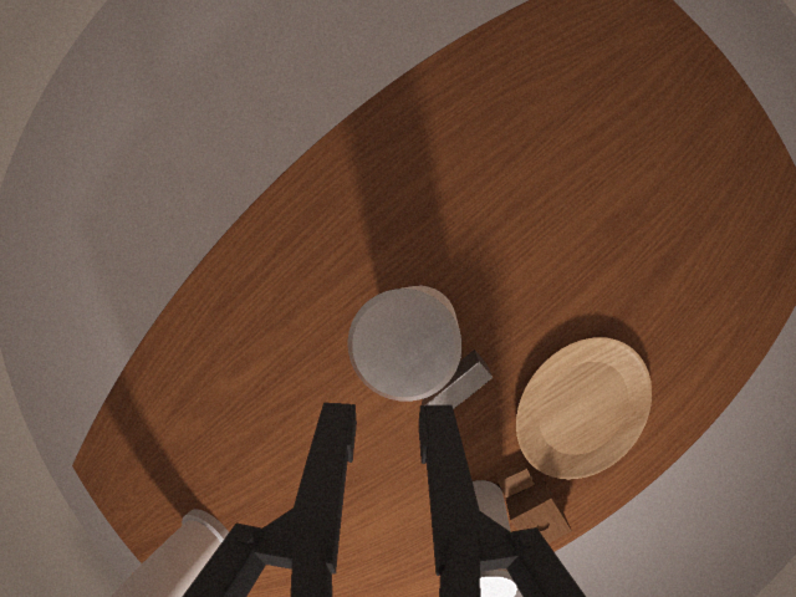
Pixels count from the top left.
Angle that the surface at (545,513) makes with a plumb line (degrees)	90
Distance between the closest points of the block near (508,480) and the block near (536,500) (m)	0.011
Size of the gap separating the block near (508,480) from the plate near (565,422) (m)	0.006
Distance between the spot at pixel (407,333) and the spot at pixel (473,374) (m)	0.096
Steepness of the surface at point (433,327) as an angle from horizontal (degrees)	0
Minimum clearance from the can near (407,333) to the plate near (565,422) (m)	0.081
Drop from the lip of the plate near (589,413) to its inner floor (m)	0.009
